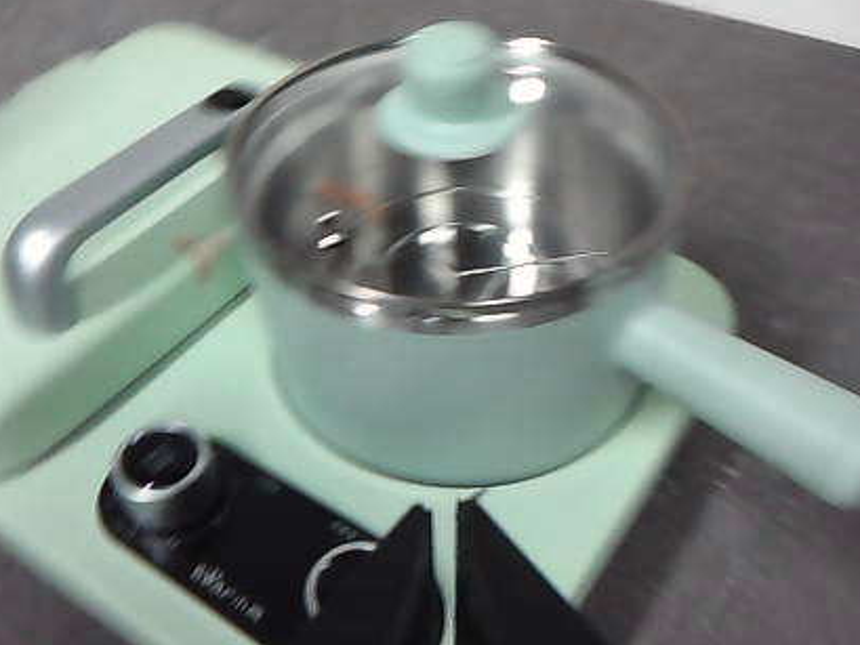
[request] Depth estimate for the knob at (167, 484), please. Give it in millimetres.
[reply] The distance from the camera to the knob at (167, 484) is 313 millimetres.
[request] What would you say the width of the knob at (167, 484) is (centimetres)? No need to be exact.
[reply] Side to side, the width of the knob at (167, 484) is about 3 centimetres.
